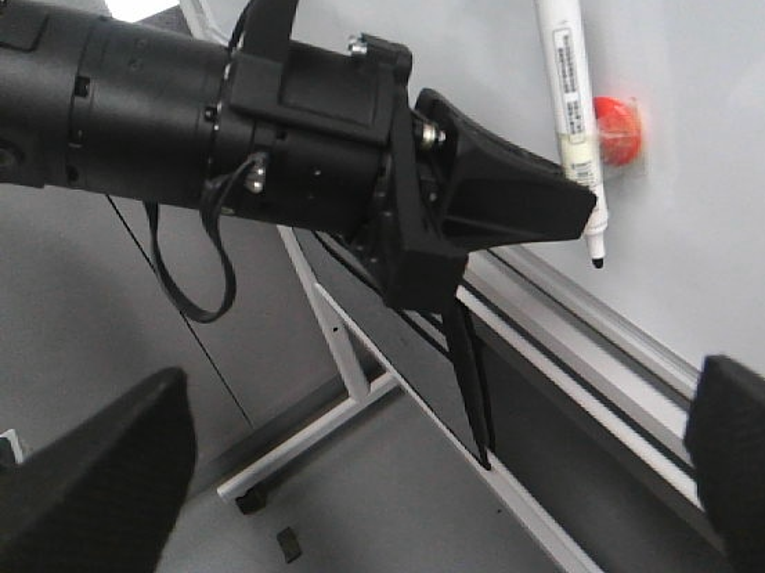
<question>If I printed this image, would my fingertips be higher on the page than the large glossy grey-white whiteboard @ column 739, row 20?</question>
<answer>No.</answer>
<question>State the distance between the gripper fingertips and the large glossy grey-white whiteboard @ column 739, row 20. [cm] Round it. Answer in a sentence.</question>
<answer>The large glossy grey-white whiteboard @ column 739, row 20 is located 16 cm from the end effector's fingertips.</answer>
